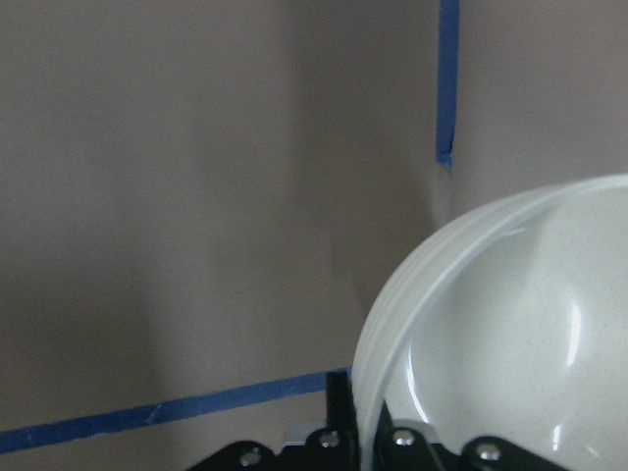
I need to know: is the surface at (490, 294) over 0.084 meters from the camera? Yes.
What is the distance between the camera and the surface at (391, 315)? ~0.138 meters.
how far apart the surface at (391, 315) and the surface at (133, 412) ~0.126 meters.
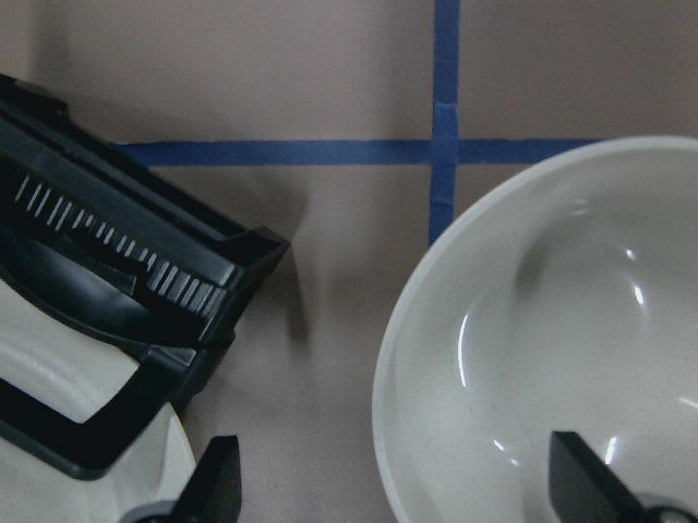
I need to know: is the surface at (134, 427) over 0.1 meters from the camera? Yes.
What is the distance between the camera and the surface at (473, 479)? ~0.189 meters.
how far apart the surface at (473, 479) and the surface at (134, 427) ~0.122 meters.
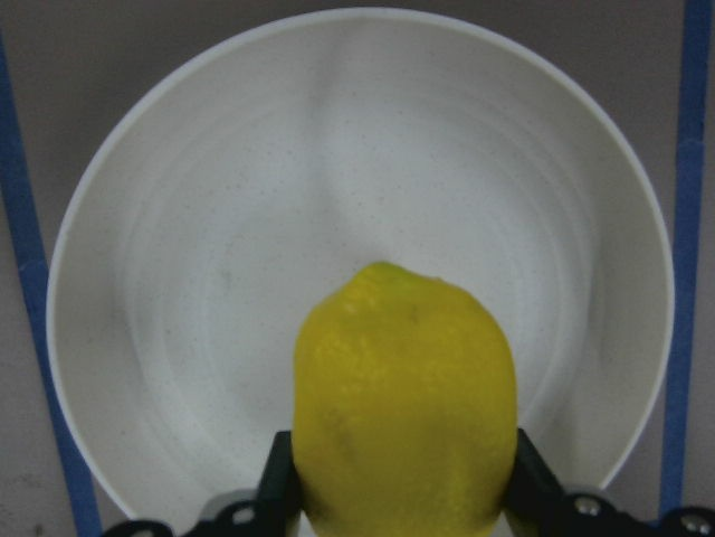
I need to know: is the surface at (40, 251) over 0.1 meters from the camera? Yes.
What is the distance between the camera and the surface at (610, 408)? ~0.185 meters.
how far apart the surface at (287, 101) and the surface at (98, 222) ~0.069 meters.
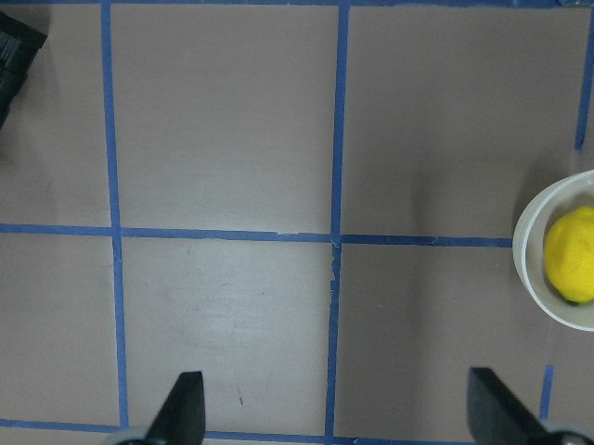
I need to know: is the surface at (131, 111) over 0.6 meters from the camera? No.
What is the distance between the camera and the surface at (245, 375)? ~0.492 meters.
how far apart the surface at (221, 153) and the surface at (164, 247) ~0.121 meters.
